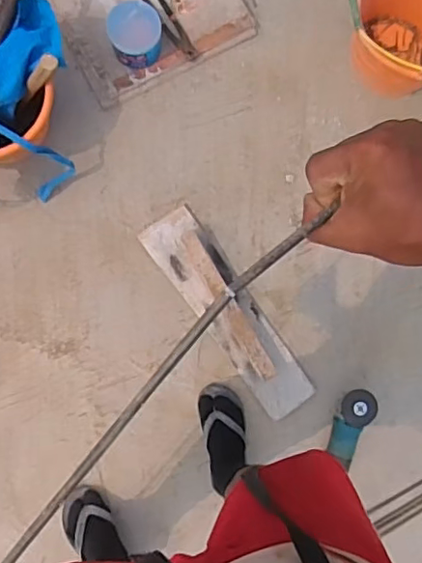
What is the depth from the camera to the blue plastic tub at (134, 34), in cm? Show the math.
Opposite edges: (134, 0), (134, 70)
Physical size across the line of sight ≈ 16.9 cm
Size in pixels = 70 − 0 = 70 px
Focal length ≈ 560 px
Depth = focal length × physical size ÷ size in pixels = 560 × 16.9 ÷ 70 = 135.2 cm
